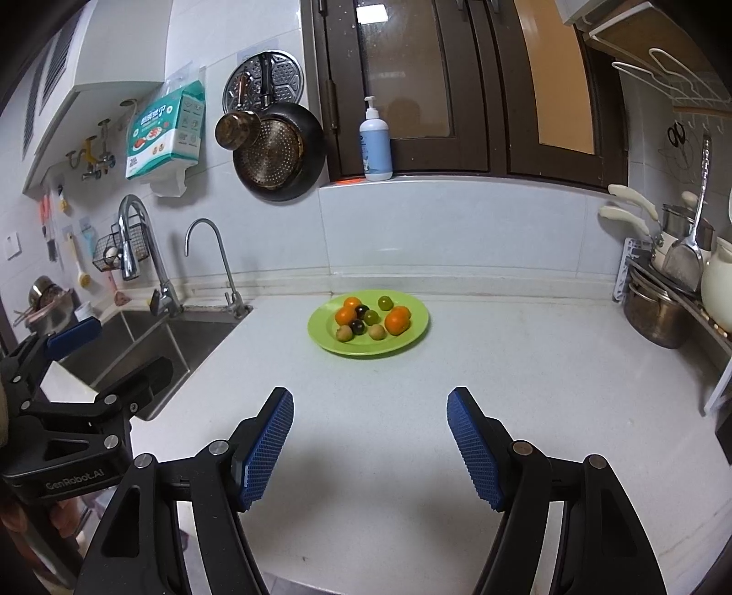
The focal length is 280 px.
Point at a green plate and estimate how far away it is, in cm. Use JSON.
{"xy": [411, 336], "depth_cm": 44.8}
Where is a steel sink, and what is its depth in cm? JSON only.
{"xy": [151, 338], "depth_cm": 58.7}
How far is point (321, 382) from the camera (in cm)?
40.1
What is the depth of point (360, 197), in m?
0.542
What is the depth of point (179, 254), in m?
0.700
